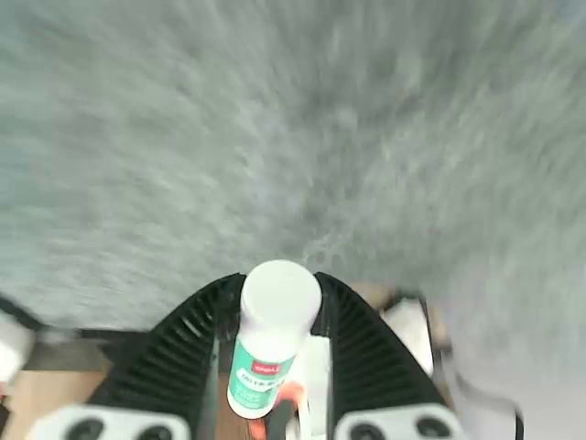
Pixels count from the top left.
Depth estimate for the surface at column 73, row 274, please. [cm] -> Roughly 19.3 centimetres
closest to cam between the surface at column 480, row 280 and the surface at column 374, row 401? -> The surface at column 374, row 401
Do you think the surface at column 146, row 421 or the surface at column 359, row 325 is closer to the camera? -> The surface at column 146, row 421
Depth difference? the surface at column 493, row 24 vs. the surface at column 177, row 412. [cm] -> Roughly 5.7 centimetres
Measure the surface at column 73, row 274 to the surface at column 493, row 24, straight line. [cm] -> Roughly 19.9 centimetres
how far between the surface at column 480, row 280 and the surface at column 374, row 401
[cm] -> Roughly 15.9 centimetres
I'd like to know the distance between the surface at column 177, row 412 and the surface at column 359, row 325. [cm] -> Roughly 4.9 centimetres
